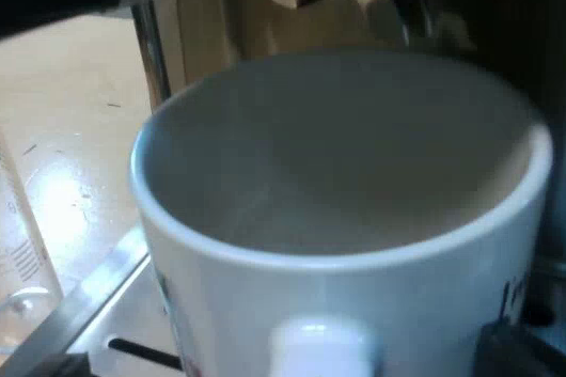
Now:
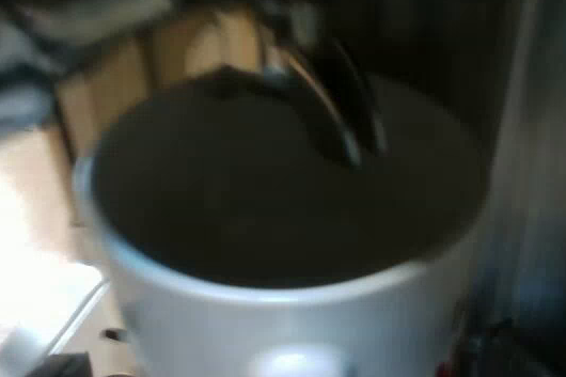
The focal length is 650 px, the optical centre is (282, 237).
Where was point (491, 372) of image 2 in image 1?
on the gripper
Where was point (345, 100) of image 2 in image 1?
out of view
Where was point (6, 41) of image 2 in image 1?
out of view
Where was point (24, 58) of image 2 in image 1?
out of view
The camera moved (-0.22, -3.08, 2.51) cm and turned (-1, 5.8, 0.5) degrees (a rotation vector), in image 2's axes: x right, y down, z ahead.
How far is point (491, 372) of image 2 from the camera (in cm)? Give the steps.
Match in image 1: it moves with the camera, so can't triangulate
Estimated depth ≈ 10.7 cm
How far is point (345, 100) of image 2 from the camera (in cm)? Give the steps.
Match in image 1: out of view, so can't triangulate
Estimated depth ≈ 11.8 cm
